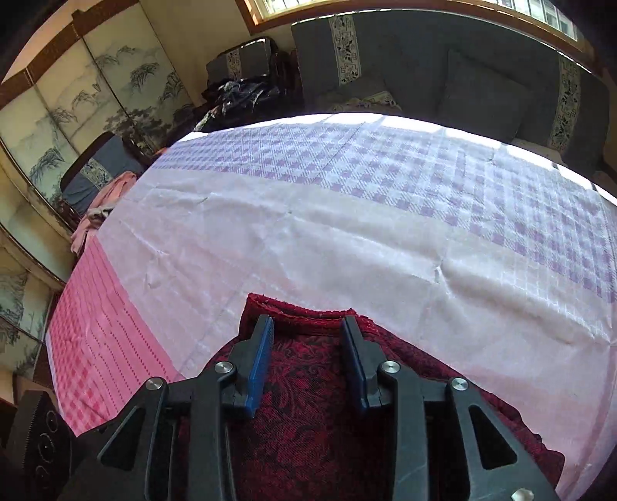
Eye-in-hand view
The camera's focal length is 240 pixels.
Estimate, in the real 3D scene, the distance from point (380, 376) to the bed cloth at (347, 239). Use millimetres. About 148 mm.
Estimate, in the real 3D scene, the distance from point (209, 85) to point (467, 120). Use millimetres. About 1562 mm.
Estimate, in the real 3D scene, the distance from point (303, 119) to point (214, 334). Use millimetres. About 390 mm.
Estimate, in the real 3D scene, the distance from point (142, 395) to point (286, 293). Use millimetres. About 147 mm.
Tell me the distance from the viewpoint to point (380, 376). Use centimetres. Close to 7.3 cm.
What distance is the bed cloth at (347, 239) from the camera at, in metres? Estimated at 0.209 m.
